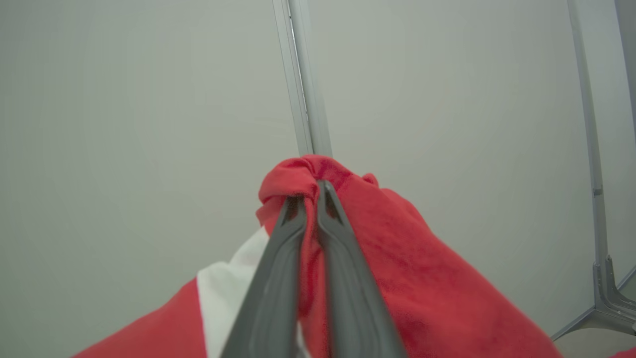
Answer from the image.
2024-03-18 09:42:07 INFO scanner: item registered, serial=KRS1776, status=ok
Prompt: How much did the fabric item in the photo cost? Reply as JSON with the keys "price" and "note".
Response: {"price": null, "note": "The price can't be told from the photo."}

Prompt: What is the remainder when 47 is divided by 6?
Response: 5

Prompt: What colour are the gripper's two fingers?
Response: Dark grey

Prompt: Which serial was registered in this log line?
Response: KRS1776

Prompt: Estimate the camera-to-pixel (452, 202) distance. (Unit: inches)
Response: 23.9 inches.

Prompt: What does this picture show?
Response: A gripper with two dark fingers pinches a piece of red and white fabric in front of pale panels with metal framing.

